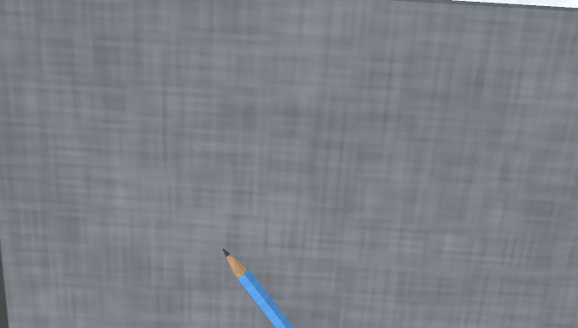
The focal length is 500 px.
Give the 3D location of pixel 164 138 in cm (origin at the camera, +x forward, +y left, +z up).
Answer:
(27.3, 6.9, 1.4)

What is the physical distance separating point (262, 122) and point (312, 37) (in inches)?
2.05

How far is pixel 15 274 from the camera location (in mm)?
296

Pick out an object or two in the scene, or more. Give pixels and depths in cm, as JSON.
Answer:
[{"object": "pencil", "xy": [273, 312], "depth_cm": 29.2}]

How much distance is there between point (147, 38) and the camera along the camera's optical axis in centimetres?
25.8

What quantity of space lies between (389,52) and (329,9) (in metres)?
0.038

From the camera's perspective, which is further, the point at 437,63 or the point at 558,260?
the point at 558,260

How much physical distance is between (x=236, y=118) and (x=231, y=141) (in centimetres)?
1.3

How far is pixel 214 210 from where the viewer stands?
0.933ft

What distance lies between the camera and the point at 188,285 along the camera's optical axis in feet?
0.977

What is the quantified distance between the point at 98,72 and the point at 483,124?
0.209 m

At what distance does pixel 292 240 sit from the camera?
0.950ft

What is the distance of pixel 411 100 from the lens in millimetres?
267

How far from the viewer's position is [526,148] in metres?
0.274

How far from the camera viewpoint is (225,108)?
26.8 cm

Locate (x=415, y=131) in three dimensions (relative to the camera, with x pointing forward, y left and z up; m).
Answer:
(0.271, -0.069, 0.018)
